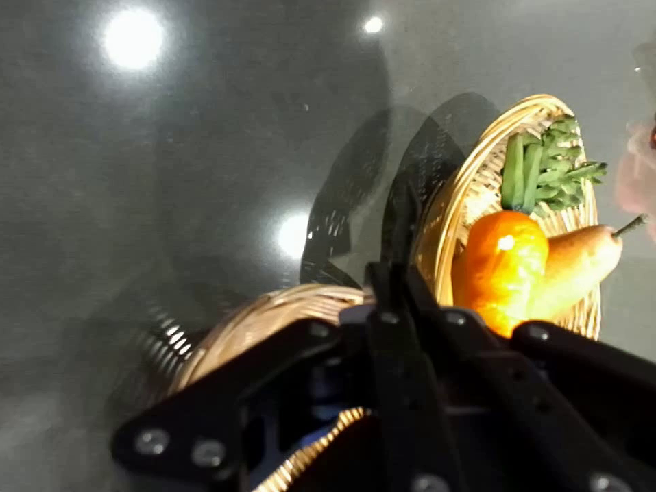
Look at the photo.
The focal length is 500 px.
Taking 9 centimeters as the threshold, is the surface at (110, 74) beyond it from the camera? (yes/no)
yes
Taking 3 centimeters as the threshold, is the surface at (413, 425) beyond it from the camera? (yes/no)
yes
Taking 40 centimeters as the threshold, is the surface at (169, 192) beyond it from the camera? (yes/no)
no
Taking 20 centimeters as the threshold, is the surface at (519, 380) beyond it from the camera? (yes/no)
no
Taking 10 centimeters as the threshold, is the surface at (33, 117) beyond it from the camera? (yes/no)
yes
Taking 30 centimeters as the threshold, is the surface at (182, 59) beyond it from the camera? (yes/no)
no
